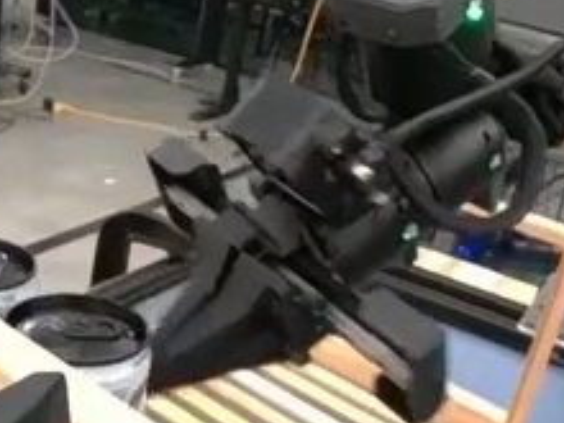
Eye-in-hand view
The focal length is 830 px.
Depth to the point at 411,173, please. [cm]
around 35.9 cm

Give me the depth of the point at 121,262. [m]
around 0.776 m

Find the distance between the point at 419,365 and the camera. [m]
around 0.326 m

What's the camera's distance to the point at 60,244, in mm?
around 2648 mm

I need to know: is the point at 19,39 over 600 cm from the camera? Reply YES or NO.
NO

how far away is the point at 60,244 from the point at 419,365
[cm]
around 244.7 cm

